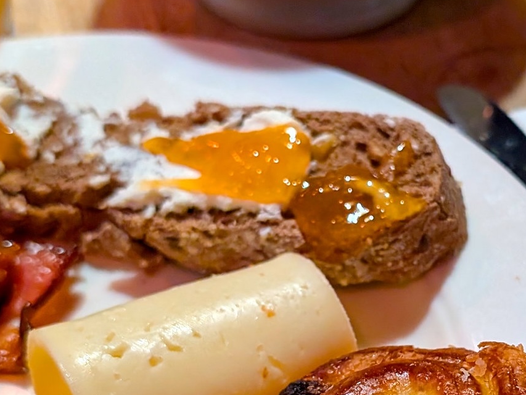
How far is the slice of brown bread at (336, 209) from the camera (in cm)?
29.9
